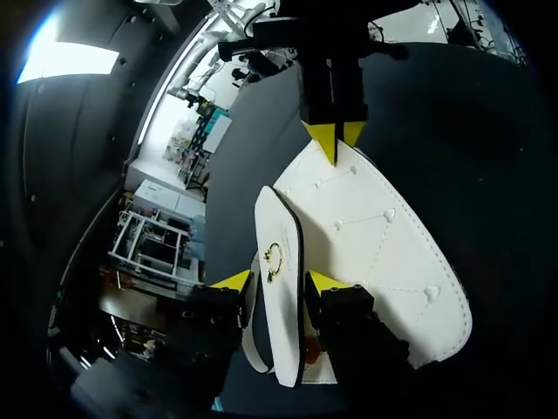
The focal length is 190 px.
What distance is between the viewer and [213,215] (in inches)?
24.47

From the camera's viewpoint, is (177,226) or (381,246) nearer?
(381,246)

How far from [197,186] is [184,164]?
2.713ft

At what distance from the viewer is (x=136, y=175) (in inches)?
166.42

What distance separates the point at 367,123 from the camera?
187 millimetres

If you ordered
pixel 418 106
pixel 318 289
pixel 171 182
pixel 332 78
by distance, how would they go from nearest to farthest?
pixel 318 289, pixel 332 78, pixel 418 106, pixel 171 182

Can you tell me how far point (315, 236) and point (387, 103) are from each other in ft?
0.597

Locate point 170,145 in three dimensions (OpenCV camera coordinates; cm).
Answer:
(-328.3, -188.3, 467.6)

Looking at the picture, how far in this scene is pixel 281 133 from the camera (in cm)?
37.9

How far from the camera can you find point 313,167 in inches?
6.35

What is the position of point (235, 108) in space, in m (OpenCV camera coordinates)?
(-0.395, -0.907, 1.494)

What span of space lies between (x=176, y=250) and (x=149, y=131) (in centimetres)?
370.8

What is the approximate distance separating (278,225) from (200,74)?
269.9 cm

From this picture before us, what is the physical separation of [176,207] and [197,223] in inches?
51.57

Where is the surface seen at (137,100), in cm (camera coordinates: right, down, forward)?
(-396.8, -298.9, 335.9)

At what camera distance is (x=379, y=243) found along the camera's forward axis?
8.8 cm

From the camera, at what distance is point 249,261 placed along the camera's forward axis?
29.9 centimetres

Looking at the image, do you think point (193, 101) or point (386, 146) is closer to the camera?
point (386, 146)

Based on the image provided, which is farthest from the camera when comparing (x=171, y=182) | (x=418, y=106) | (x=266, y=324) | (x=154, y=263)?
(x=171, y=182)

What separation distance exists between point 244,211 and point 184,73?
1378 millimetres

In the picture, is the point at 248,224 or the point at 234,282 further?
the point at 248,224

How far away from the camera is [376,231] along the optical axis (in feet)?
0.307

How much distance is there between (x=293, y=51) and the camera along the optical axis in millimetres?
94
